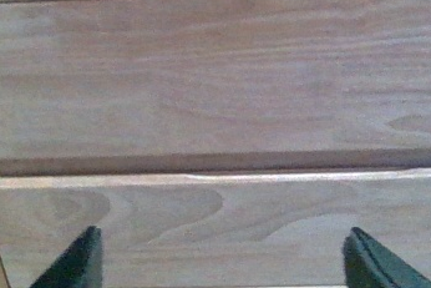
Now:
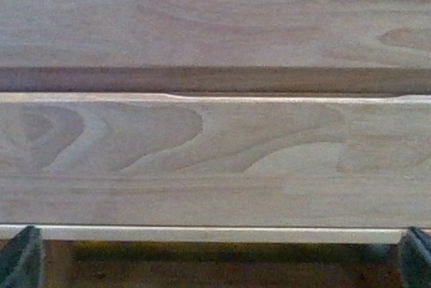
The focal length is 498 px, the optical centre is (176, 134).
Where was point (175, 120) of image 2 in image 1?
[196, 199]
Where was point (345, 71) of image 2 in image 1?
[357, 151]
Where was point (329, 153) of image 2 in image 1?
[343, 222]
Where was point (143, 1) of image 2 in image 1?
[165, 101]
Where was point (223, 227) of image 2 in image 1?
[243, 287]
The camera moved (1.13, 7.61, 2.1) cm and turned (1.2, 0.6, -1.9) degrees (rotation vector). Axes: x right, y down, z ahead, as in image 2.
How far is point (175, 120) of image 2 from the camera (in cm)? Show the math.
In image 1: (196, 199)
Lens distortion: small
With the camera's turn undone = (196, 199) rotated by (-1.2, -0.6, 1.9) degrees = (188, 210)
Parallax in y = 210 − 120 = 90 px
Pixels from centre = 210 − 134 = 76 px
Depth = (focal length × move down − pixels from centre × move ahead) / parallax = (498 × 7.61 − 76 × 2.1) / 90 = (3789.78 − 159.6) / 90 = 3630.18 / 90 = 40.3 cm
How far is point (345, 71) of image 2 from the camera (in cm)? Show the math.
In image 1: (357, 151)
Lens distortion: small
With the camera's turn undone = (357, 151) rotated by (-1.2, -0.6, 1.9) degrees = (350, 167)
Parallax in y = 167 − 71 = 96 px
Pixels from centre = 167 − 134 = 33 px
Depth = (focal length × move down − pixels from centre × move ahead) / parallax = (498 × 7.61 − 33 × 2.1) / 96 = (3789.78 − 69.3) / 96 = 3720.48 / 96 = 38.8 cm
